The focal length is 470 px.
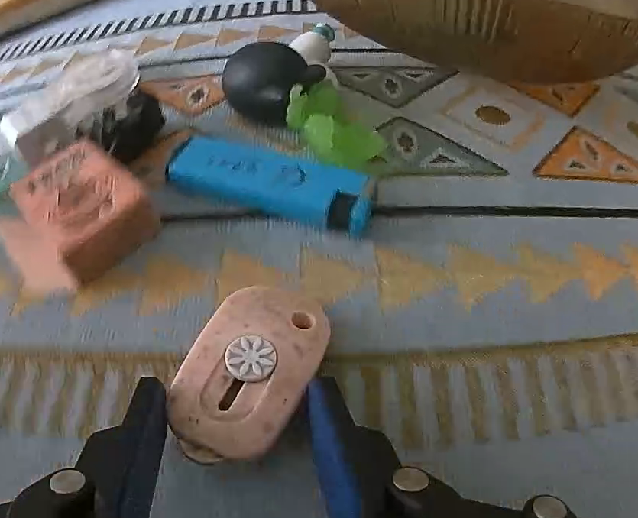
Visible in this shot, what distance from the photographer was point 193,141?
0.590 ft

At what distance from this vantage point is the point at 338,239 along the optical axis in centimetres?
16.5

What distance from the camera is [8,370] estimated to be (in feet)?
0.425

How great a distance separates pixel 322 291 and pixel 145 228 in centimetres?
6.7

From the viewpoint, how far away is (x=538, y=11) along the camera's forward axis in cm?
14.7

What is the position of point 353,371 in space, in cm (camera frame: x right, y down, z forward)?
(1.1, 3.3, 13.5)

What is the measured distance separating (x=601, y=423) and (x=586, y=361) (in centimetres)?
2.1

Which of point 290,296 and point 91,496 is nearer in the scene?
point 91,496

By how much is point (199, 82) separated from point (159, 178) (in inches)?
3.06

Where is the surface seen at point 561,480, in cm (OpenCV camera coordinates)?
(7.3, 6.1, 11.3)

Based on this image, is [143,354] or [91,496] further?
[143,354]

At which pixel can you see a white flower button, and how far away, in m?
(250,371), 0.117 m

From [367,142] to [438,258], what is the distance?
5.1cm

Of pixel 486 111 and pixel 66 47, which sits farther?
pixel 66 47

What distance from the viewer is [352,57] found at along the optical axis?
0.808 ft

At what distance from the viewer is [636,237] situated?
0.168m

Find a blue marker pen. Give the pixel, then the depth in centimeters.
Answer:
(273,180), 16.6 centimeters

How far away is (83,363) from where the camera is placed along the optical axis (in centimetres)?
13.4

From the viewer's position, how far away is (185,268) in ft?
0.515
